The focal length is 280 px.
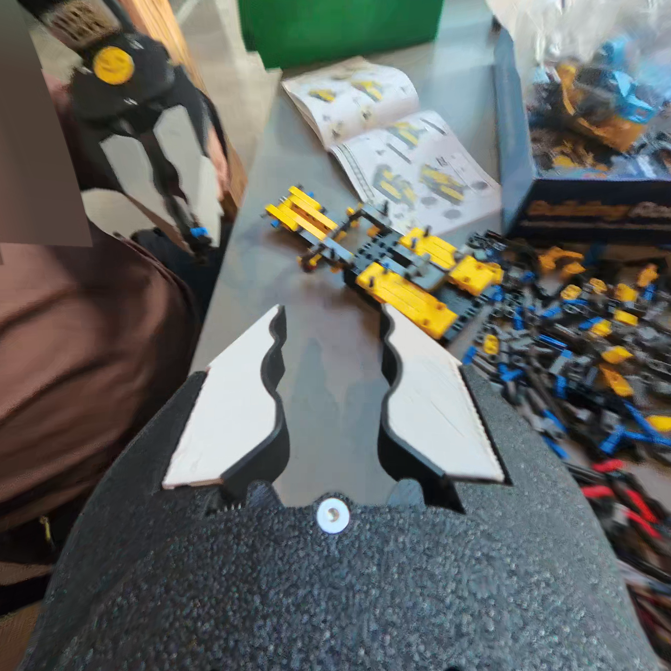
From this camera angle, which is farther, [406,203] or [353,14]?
[353,14]

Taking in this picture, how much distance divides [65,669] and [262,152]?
42.4 cm

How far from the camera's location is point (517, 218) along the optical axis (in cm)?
22.9

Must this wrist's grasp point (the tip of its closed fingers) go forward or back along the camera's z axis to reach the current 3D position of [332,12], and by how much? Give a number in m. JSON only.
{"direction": "forward", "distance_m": 0.233}

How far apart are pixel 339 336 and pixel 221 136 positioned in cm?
21.7

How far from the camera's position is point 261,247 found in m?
0.28

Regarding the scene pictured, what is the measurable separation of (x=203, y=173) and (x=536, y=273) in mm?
265

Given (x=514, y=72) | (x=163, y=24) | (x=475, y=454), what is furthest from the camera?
(x=163, y=24)

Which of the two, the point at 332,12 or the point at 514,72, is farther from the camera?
the point at 332,12

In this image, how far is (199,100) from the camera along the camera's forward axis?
0.651ft

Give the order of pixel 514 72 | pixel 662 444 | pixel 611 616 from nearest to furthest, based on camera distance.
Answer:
pixel 611 616
pixel 662 444
pixel 514 72

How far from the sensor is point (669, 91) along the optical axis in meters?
0.23

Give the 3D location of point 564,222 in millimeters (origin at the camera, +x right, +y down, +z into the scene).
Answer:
(182, -90, 224)

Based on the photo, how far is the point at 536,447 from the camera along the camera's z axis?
0.225 ft

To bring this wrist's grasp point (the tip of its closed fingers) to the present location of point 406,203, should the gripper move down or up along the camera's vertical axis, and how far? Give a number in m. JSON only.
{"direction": "up", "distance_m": 0.118}

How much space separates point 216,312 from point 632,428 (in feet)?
1.03

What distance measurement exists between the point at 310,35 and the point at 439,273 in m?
0.45

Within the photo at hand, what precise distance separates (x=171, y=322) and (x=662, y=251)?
46.8 centimetres

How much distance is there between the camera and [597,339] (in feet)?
0.64

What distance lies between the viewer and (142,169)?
0.20 metres

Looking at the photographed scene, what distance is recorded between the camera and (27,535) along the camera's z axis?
30.5 cm

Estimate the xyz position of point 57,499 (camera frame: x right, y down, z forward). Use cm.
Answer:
(-26.4, 15.6, 26.7)

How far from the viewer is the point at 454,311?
200 mm

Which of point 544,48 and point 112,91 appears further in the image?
point 544,48

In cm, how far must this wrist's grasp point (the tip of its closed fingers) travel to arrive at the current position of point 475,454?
10.2

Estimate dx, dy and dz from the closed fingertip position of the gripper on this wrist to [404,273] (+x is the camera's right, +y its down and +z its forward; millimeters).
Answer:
(51, -31, 51)

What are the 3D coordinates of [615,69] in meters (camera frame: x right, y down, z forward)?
(0.246, -0.234, 0.247)
